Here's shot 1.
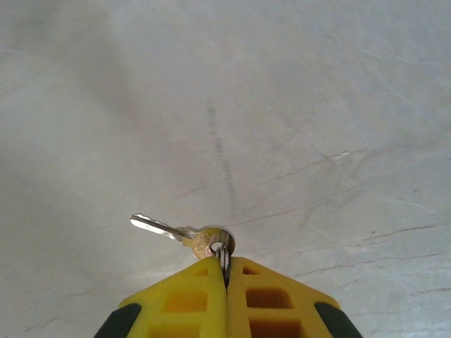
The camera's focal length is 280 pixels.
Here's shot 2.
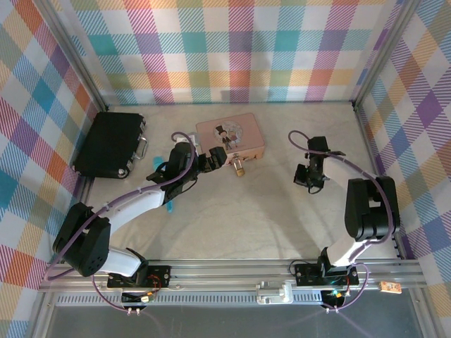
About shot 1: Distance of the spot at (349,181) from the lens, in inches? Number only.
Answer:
3.8
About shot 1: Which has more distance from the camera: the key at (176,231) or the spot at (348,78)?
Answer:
key at (176,231)
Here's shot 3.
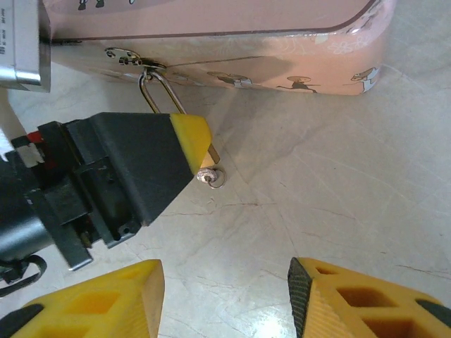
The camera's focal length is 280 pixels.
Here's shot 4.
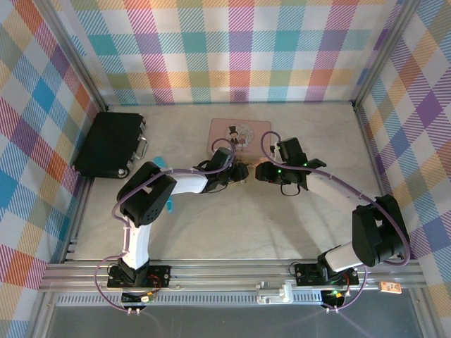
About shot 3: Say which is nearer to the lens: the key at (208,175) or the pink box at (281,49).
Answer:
pink box
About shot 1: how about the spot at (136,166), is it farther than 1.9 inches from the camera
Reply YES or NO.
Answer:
YES
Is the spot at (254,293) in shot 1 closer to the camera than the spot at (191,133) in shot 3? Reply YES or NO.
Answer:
YES
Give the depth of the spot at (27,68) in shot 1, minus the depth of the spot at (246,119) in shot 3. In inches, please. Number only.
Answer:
-3.4
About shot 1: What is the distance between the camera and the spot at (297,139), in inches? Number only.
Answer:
3.8
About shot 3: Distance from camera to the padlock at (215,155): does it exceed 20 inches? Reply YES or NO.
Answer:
NO
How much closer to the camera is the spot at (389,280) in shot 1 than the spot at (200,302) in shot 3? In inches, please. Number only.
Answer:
4.2
